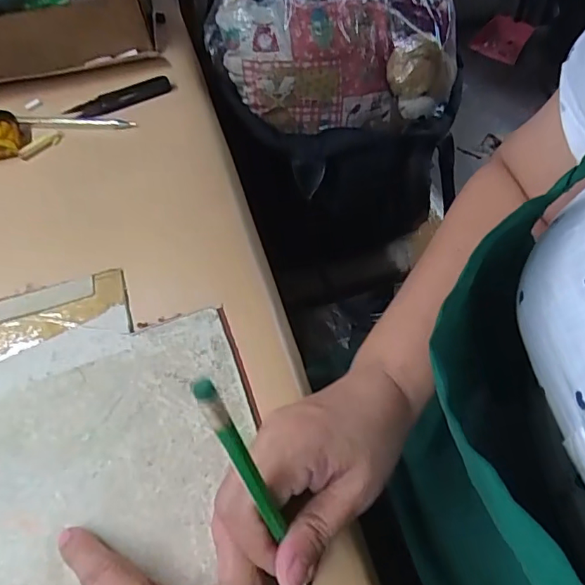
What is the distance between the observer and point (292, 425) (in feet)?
0.75

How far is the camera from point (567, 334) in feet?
0.60

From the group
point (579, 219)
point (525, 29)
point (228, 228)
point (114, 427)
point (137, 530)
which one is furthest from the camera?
point (525, 29)

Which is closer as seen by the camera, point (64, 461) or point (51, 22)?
point (64, 461)

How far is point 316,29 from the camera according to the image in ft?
1.67

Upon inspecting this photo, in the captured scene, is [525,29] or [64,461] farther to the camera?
[525,29]

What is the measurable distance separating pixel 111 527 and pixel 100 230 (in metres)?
0.25

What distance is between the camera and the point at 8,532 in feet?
0.93

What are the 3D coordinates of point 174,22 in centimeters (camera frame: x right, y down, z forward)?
(-12.7, -30.1, 57.8)

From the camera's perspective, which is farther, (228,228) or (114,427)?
(228,228)

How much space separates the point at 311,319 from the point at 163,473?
622mm

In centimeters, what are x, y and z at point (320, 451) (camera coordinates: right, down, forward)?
(1.4, 7.0, 21.9)

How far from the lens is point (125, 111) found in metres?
0.48

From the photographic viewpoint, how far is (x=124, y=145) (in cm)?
46.8

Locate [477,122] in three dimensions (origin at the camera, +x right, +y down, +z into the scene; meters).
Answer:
(0.663, -0.607, 1.691)

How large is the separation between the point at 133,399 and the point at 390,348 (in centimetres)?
16.1

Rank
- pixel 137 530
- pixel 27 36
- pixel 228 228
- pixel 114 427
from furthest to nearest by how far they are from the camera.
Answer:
pixel 27 36 → pixel 228 228 → pixel 114 427 → pixel 137 530

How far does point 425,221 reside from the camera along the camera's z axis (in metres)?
0.74

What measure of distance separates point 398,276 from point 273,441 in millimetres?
530

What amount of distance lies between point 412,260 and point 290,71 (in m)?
0.33

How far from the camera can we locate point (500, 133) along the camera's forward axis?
1697mm

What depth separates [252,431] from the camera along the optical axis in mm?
298

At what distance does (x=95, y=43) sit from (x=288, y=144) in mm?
205
